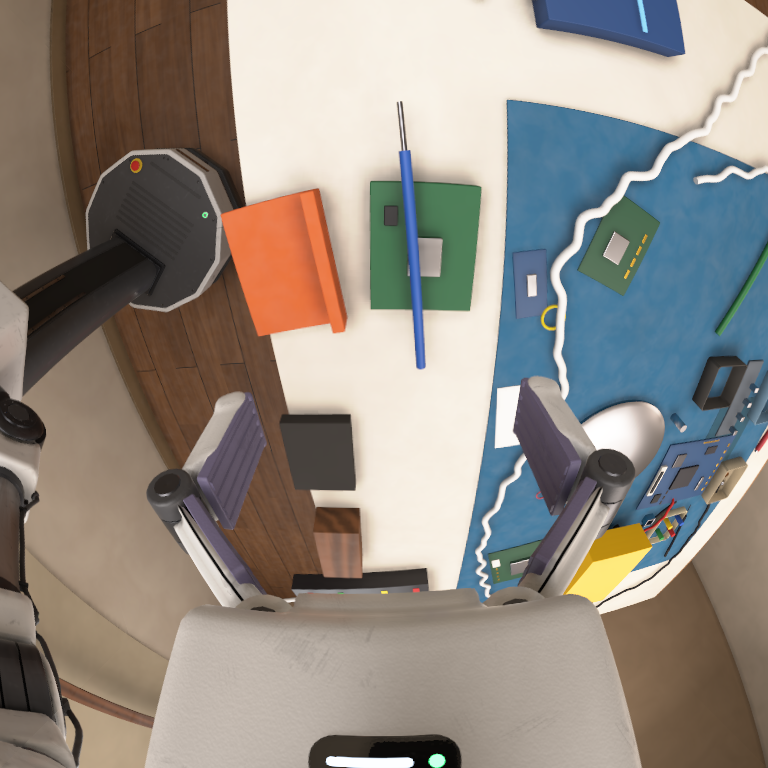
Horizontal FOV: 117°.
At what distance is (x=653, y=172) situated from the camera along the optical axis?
0.437 m

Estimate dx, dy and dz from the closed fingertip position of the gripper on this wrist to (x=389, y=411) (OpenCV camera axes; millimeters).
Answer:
(10, 44, 596)

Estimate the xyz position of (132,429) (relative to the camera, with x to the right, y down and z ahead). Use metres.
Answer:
(-1.215, 0.220, 1.528)

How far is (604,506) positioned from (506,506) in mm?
909

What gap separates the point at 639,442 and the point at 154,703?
2.307 m

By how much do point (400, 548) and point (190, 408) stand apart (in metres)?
1.252

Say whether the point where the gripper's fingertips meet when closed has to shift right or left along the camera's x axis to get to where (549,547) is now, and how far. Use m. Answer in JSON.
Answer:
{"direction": "right", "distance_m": 0.034}

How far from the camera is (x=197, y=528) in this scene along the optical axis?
0.262ft

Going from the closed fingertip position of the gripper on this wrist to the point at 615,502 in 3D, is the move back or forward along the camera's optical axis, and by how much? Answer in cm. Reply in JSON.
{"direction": "back", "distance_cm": 5.1}

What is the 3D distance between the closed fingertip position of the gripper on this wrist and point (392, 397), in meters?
0.577

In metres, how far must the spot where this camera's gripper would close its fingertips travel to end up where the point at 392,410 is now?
0.596

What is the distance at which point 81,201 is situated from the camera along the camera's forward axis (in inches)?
42.42

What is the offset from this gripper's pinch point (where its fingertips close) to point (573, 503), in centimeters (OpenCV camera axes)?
(4.4, 1.9, -5.7)

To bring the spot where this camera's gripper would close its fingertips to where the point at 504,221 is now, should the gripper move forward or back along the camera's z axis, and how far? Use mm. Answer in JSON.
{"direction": "forward", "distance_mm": 392}

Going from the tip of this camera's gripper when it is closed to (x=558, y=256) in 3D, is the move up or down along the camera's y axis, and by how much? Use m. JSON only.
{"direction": "up", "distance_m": 0.217}

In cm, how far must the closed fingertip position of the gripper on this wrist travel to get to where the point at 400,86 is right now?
51.2

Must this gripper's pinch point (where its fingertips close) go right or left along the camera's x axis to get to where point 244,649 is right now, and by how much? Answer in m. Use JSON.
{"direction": "left", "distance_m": 0.022}

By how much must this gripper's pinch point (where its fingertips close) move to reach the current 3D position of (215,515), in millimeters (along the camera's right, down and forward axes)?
(-56, 33, -28)

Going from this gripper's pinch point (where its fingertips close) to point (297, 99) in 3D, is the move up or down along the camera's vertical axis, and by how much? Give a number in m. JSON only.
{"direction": "up", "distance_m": 0.417}

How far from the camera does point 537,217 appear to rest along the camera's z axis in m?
0.517
